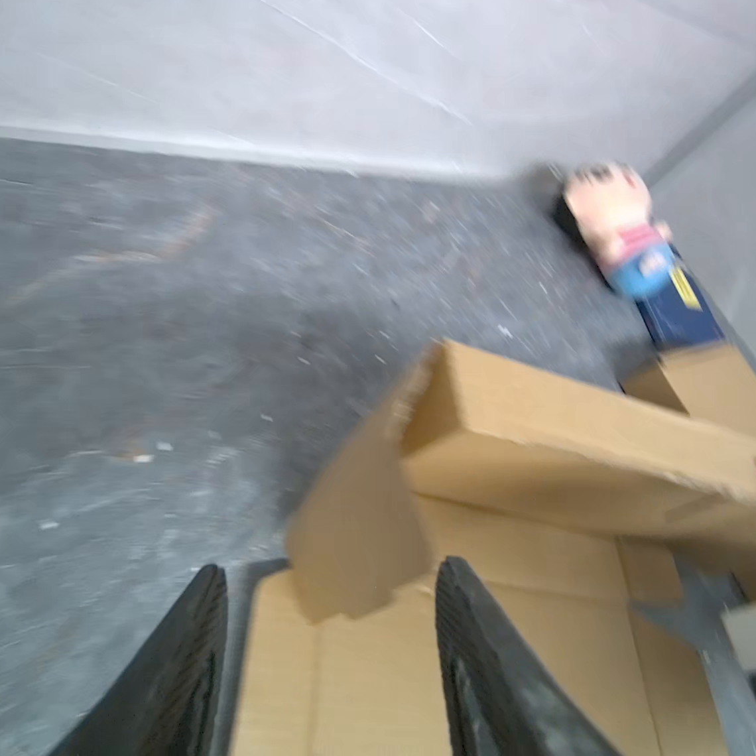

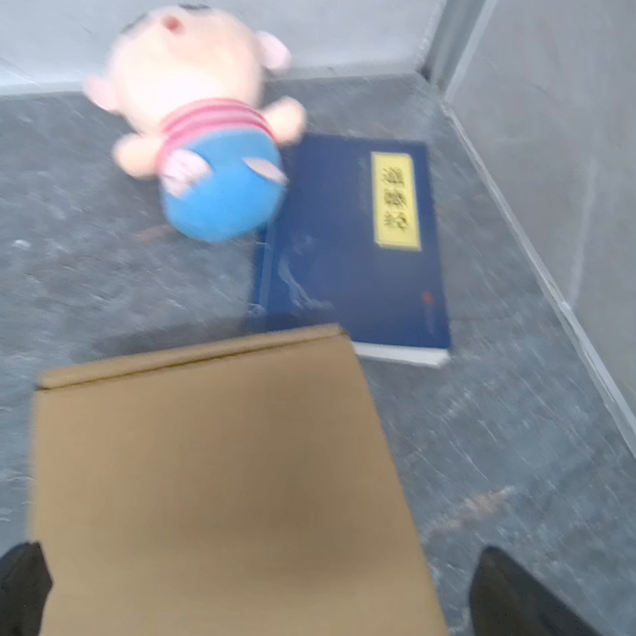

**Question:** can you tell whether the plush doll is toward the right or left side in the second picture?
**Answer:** left

